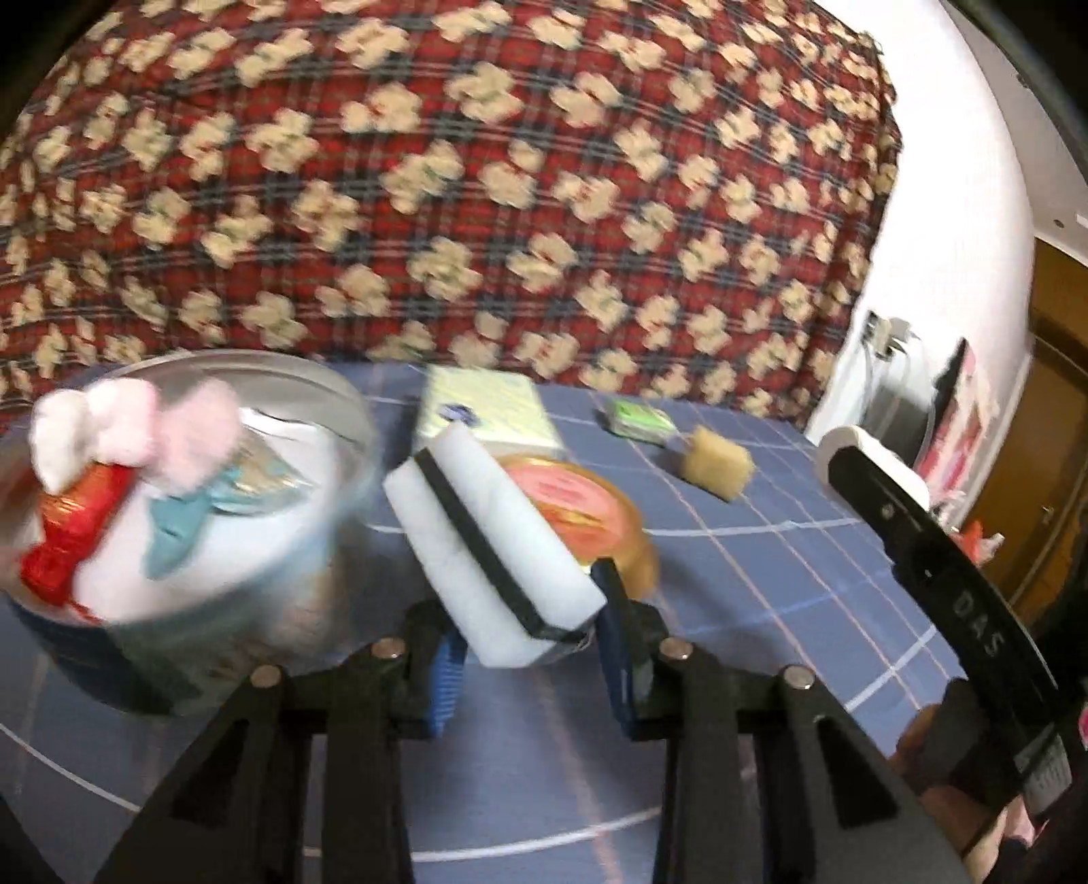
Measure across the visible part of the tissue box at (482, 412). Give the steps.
Physical span ≈ 9.3 cm
Edge pixels: (420, 407), (548, 418)
Span in the image = √((548 - 420)² + (418 - 407)²) = 128 px
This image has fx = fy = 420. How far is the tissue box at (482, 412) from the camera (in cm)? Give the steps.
Depth = focal length × physical span / span in the image = 420 × 9.3 / 128 = 30.5 cm
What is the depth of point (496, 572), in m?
0.085
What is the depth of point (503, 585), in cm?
8.3
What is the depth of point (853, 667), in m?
0.207
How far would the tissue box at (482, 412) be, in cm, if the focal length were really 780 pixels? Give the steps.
Depth = focal length × physical span / span in the image = 780 × 9.3 / 128 = 56.7 cm
